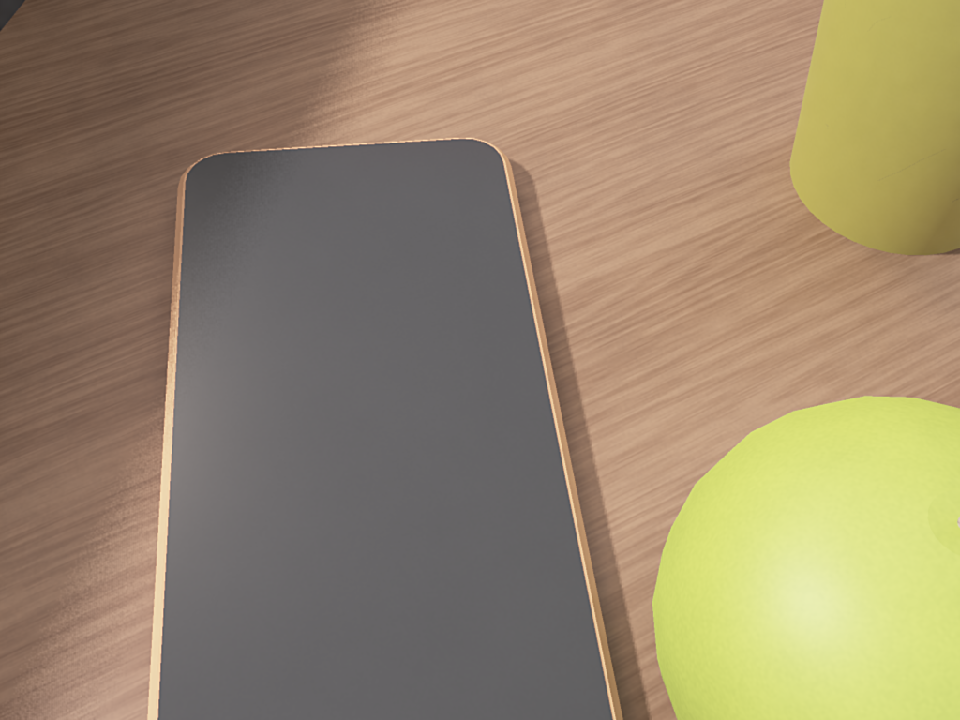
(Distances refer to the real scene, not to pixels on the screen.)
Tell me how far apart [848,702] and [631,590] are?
0.069 m

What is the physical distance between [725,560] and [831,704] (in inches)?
0.90

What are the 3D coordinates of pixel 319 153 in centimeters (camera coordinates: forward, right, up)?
(25.7, -3.8, 4.9)

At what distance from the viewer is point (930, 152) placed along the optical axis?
8.92 inches

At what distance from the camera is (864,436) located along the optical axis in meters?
0.152

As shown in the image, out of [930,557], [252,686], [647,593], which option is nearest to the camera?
[930,557]

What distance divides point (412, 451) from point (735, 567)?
0.257ft

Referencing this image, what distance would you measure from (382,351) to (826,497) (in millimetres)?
104

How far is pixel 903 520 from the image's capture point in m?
0.140

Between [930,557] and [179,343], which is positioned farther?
[179,343]

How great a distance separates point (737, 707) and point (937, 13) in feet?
0.439

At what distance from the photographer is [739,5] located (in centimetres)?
31.1

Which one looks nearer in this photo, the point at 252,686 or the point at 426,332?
the point at 252,686

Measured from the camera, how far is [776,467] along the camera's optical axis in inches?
6.03

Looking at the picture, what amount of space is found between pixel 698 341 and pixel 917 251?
6.0 cm

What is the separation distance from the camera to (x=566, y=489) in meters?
0.205

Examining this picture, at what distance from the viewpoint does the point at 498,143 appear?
273 mm

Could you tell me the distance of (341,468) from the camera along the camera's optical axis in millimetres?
206

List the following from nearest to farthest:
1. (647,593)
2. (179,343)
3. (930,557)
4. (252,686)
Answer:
1. (930,557)
2. (252,686)
3. (647,593)
4. (179,343)

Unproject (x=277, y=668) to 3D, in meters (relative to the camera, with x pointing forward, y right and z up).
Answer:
(0.183, -0.034, -0.052)

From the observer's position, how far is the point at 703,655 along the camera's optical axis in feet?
0.491

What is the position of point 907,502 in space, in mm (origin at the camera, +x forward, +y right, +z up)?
(142, 56, -19)

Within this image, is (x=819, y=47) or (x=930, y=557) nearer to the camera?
(x=930, y=557)
